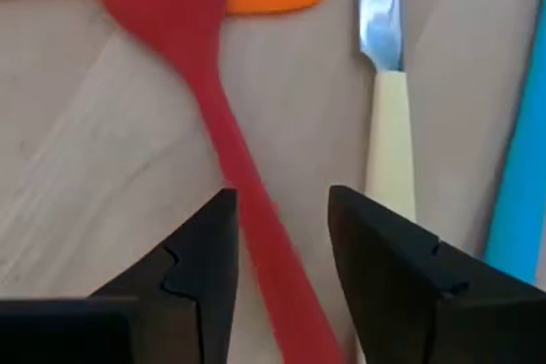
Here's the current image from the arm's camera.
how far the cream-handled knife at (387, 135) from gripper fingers 56 mm
